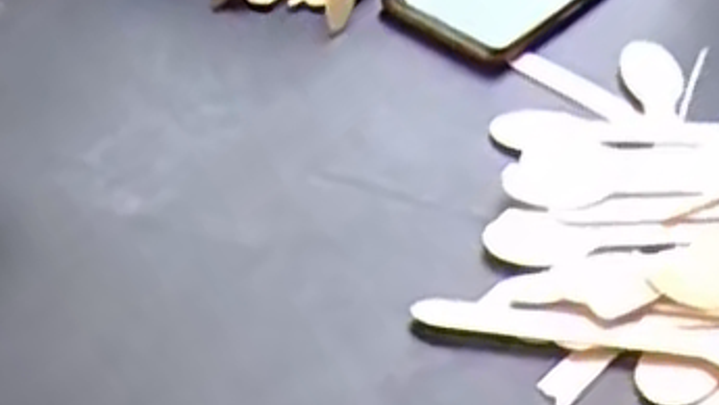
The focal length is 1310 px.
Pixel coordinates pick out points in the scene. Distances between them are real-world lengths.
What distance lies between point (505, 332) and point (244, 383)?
0.108m

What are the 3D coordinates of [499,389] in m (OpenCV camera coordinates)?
(0.053, 0.071, 0.504)

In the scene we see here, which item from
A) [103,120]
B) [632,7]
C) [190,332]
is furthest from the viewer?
[632,7]

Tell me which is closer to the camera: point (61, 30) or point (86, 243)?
point (86, 243)

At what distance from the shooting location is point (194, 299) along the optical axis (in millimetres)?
510

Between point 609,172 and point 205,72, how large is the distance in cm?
19.7

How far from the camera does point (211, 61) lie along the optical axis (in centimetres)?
64.1

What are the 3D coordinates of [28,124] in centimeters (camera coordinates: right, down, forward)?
(-15.3, -3.6, 59.5)

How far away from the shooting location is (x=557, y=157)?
1.947 feet

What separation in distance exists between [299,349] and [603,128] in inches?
8.00

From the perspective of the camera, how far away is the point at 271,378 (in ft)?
1.601

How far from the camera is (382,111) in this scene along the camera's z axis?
621 mm

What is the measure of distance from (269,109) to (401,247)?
10.9 cm

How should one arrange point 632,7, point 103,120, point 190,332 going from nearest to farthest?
point 190,332
point 103,120
point 632,7

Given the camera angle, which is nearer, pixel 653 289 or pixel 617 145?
pixel 653 289

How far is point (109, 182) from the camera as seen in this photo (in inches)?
22.23

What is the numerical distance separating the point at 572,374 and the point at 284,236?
12.8cm

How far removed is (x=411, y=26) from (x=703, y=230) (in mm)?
189

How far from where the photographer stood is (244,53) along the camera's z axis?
2.130 ft

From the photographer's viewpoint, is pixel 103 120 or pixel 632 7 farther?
pixel 632 7

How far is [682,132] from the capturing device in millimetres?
626

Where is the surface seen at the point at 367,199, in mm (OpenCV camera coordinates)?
(4, -1, 570)

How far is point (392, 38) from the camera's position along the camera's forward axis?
66.9 cm
